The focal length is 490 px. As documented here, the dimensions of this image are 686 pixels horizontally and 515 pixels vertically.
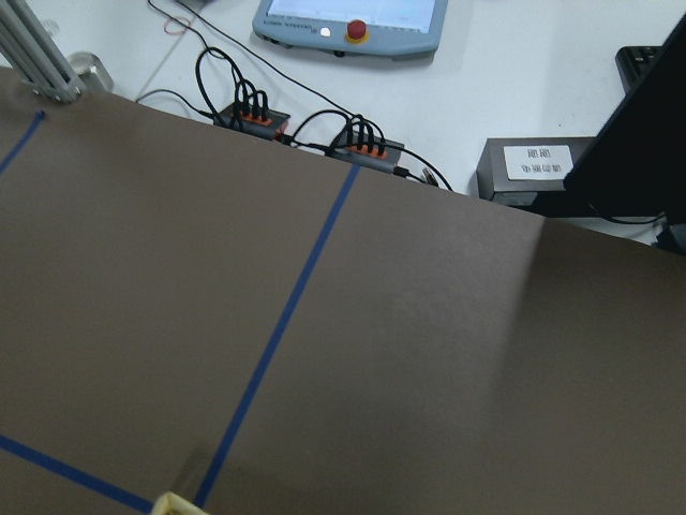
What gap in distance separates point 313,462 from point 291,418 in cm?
4.2

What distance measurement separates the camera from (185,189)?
505 mm

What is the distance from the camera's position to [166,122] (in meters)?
0.53

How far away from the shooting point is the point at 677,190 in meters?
0.50

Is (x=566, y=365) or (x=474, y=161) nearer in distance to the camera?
(x=566, y=365)

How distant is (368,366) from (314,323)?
0.06 metres

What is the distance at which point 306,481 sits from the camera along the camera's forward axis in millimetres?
427

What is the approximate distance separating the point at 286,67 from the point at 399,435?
0.51 m

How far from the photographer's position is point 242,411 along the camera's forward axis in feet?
1.46

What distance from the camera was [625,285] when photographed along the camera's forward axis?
484 mm

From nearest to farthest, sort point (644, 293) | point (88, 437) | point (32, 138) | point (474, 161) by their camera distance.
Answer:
point (88, 437)
point (644, 293)
point (32, 138)
point (474, 161)

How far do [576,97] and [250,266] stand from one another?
0.48 meters

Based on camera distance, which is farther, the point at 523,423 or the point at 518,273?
the point at 518,273

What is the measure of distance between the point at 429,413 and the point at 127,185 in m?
0.37

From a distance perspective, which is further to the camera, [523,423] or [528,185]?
[528,185]

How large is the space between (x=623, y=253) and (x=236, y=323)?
387mm

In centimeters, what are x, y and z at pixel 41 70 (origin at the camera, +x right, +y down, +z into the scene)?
(-32.8, -20.2, 53.6)

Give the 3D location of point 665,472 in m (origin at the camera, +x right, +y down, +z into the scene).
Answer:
(0.286, 0.193, 0.437)

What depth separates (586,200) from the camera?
20.85 inches

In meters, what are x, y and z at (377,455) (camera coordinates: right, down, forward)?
(0.031, 0.176, 0.436)

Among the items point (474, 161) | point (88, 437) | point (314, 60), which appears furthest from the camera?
point (314, 60)

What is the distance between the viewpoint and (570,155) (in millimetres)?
536

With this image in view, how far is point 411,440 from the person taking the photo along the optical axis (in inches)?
17.35
